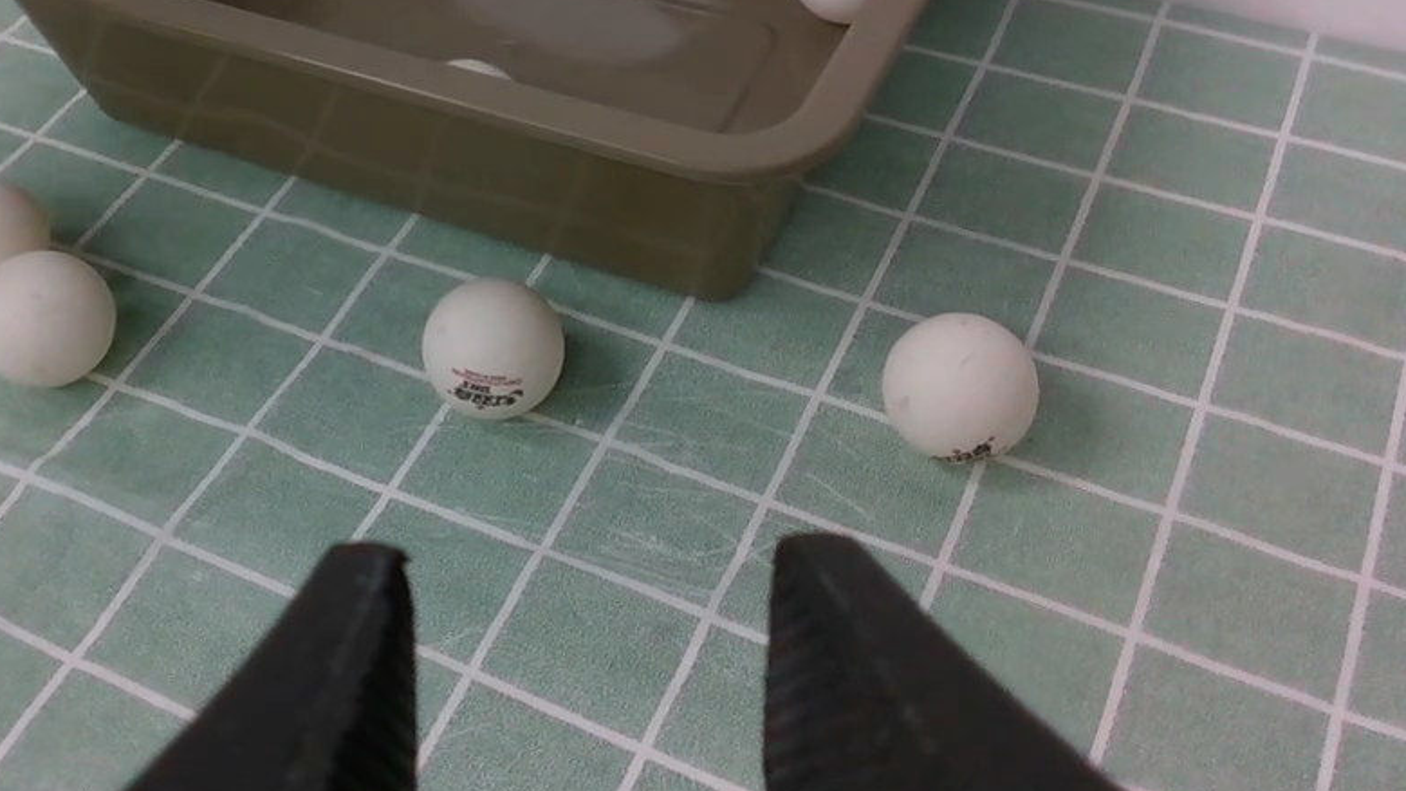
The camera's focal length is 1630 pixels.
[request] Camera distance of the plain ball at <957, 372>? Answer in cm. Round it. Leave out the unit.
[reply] 43
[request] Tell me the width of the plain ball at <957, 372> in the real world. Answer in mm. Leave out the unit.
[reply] 40
